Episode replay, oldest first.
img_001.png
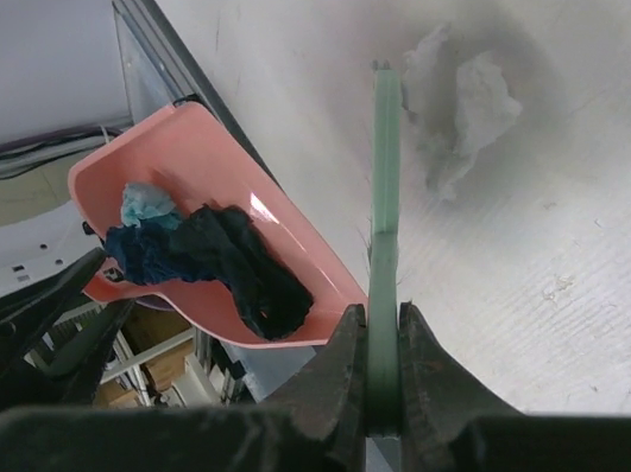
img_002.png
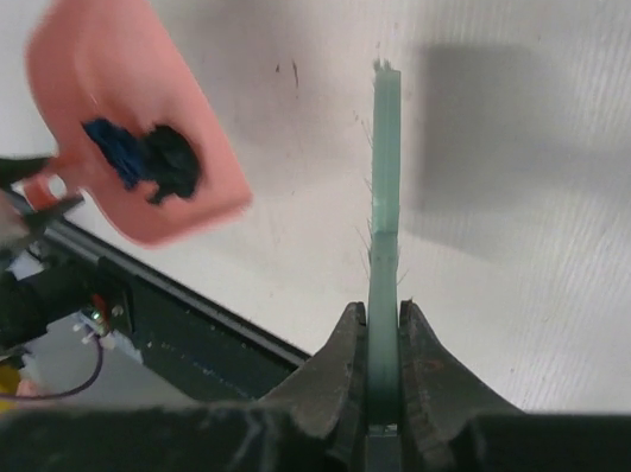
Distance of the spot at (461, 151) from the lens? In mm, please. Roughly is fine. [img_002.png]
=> Approximately 293 millimetres.
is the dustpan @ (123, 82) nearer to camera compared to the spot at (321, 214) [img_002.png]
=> Yes.
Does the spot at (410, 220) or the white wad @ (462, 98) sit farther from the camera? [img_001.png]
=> The spot at (410, 220) sits farther back.
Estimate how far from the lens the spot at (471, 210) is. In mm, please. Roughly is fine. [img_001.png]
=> It's roughly 278 millimetres from the lens.
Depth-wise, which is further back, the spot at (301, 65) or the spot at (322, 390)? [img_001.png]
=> The spot at (301, 65) lies farther out.
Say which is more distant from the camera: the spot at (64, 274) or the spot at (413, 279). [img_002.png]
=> Looks like the spot at (64, 274).
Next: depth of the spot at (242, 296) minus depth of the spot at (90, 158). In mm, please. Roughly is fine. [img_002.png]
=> 124 millimetres more distance.
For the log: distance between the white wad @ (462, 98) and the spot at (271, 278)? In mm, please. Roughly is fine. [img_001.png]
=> ~140 millimetres
